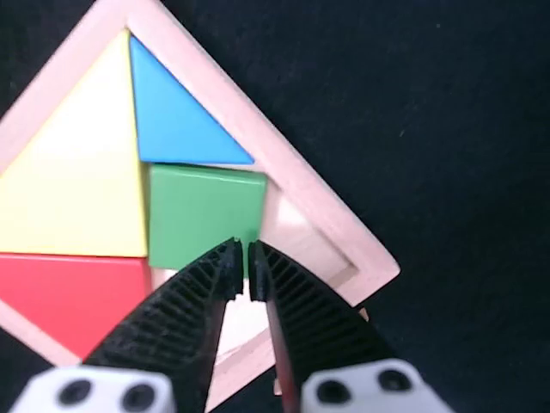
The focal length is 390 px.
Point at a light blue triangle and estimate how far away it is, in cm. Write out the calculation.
Position in the image: (177, 116)
Opposite edges: (139, 151), (194, 98)
Size in pixels = √((194 - 139)² + (151 - 98)²) = 76 px
Real size ≈ 2.4 cm
Depth = focal length × real size / size in pixels = 390 × 2.4 / 76 = 12.3 cm
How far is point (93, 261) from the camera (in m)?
0.13
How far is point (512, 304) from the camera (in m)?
0.15
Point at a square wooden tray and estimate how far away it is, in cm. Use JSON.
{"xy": [344, 233], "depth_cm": 13.3}
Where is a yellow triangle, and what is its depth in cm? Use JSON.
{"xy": [77, 181], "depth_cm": 12.4}
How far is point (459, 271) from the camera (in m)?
0.14
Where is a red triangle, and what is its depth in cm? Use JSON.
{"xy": [69, 297], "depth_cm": 13.8}
